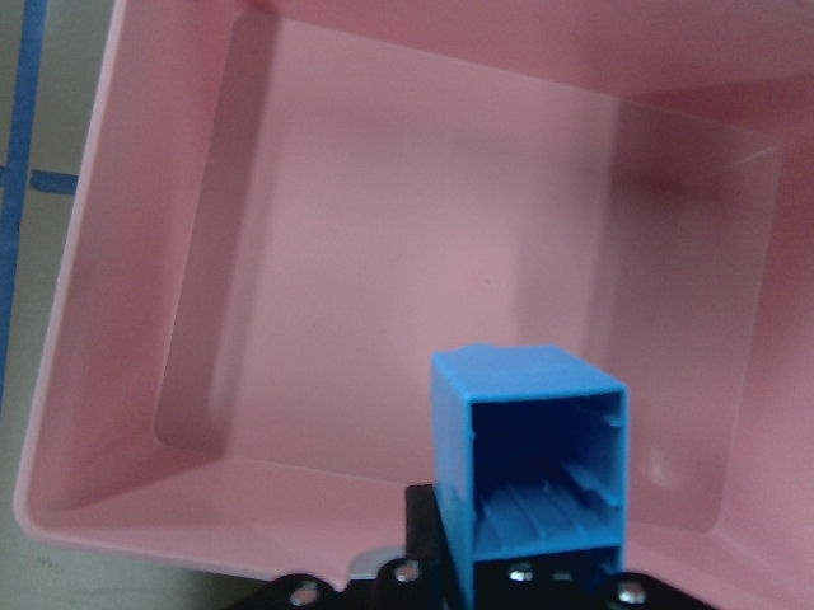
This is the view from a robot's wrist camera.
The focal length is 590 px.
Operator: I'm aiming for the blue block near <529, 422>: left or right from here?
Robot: Going by the photo, right.
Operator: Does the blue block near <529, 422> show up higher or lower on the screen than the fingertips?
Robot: The blue block near <529, 422> is higher in the camera image.
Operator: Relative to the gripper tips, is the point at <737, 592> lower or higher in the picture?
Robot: In the picture, the point at <737, 592> appears lower than the gripper tips.
